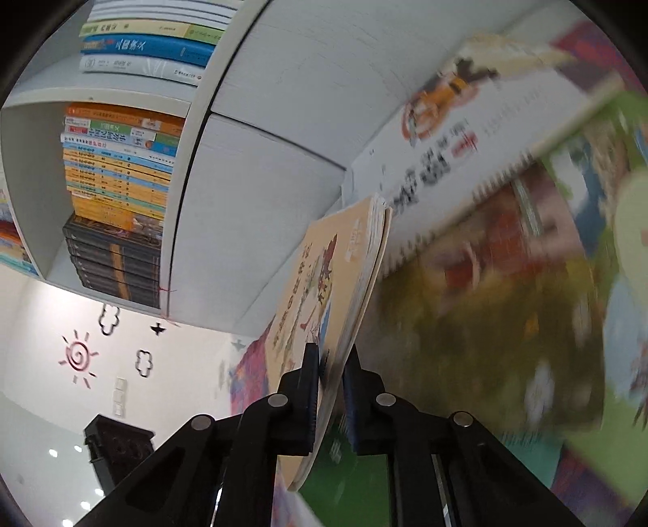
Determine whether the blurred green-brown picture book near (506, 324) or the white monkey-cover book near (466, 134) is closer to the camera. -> blurred green-brown picture book
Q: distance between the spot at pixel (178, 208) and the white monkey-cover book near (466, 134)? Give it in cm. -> 30.9
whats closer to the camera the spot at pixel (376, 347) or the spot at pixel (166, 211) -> spot at pixel (376, 347)
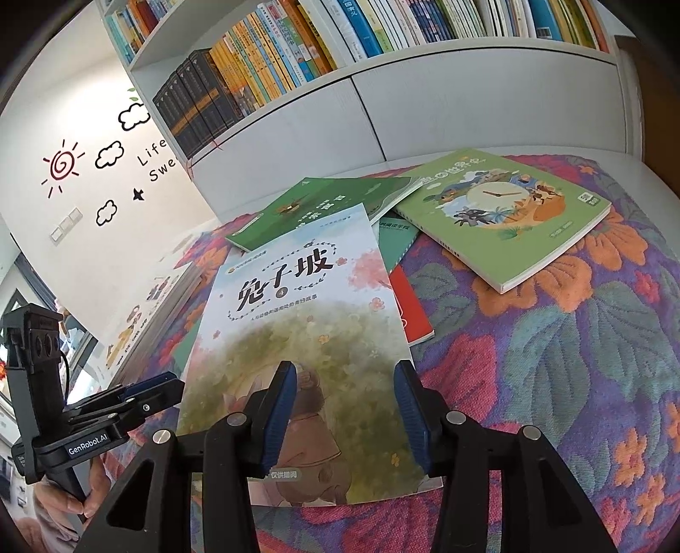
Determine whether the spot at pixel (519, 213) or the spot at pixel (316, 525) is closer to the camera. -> spot at pixel (316, 525)
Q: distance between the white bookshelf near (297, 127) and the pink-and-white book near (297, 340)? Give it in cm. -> 43.6
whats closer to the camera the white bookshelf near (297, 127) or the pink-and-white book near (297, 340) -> pink-and-white book
